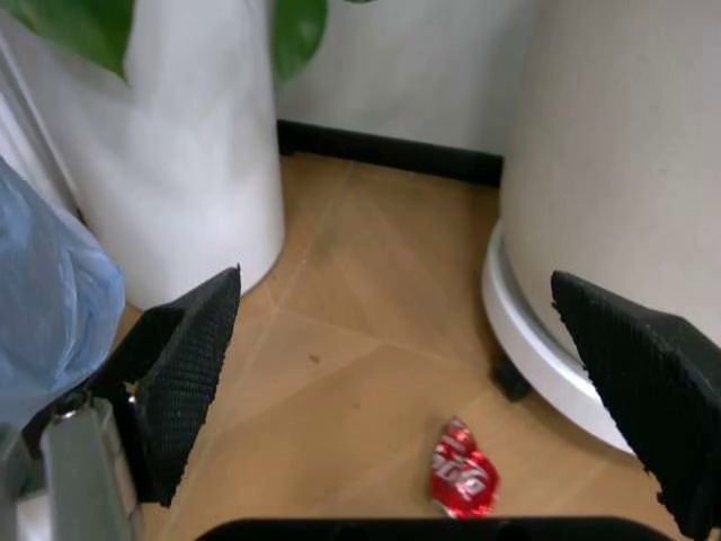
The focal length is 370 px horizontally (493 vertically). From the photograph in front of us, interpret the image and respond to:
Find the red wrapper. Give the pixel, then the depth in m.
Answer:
[462, 479], 0.438 m

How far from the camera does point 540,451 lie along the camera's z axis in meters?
0.505

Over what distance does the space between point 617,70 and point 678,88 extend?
0.049m

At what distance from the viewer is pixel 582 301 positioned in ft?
0.337

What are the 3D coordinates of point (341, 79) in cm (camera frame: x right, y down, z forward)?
(-3.7, -35.4, 88.5)

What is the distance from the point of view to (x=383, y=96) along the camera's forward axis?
0.876 m

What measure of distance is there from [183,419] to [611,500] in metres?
0.566

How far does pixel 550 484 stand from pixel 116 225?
0.679 metres

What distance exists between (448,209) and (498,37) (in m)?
0.281

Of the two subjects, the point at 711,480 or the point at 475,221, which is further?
the point at 475,221

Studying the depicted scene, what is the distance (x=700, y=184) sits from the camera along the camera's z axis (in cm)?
29.1

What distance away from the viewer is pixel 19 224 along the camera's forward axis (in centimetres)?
27.0

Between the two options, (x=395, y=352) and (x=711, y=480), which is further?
(x=395, y=352)

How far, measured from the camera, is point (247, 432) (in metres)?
0.528

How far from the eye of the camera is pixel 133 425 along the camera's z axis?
0.071m

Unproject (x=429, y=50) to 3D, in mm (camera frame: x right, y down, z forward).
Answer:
(160, -367, 795)

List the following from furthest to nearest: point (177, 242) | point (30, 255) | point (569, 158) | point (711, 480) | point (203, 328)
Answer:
point (177, 242), point (569, 158), point (30, 255), point (203, 328), point (711, 480)

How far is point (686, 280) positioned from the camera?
0.322m
